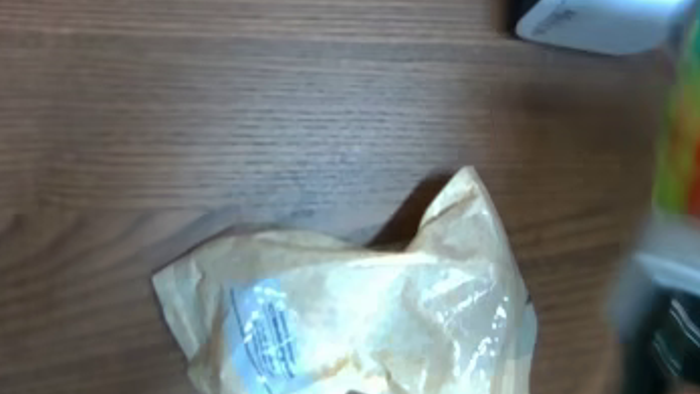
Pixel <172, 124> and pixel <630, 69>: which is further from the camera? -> pixel <630, 69>
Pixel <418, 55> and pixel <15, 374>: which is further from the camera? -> pixel <418, 55>
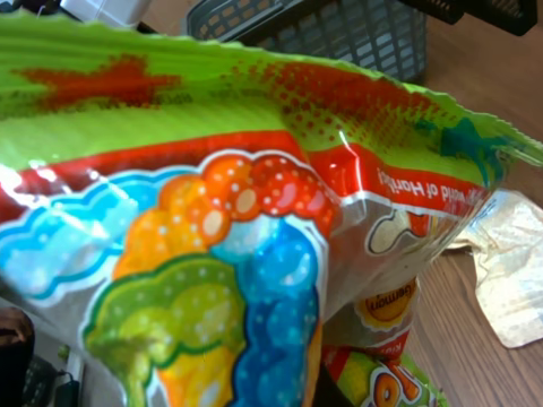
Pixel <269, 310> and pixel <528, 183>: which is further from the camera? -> pixel <528, 183>
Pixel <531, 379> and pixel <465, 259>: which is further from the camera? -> pixel <465, 259>
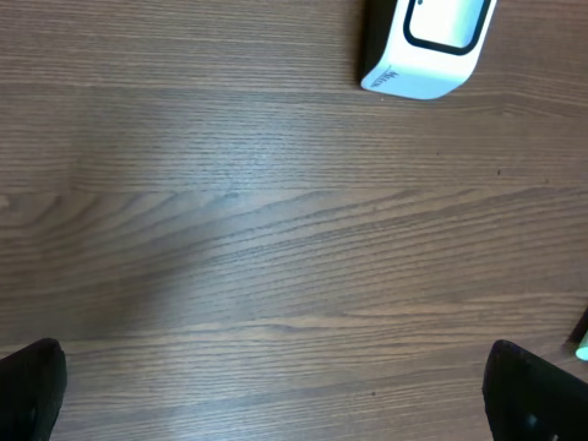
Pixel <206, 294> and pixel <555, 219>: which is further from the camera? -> pixel <555, 219>
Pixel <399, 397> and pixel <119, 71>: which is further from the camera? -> pixel <399, 397>
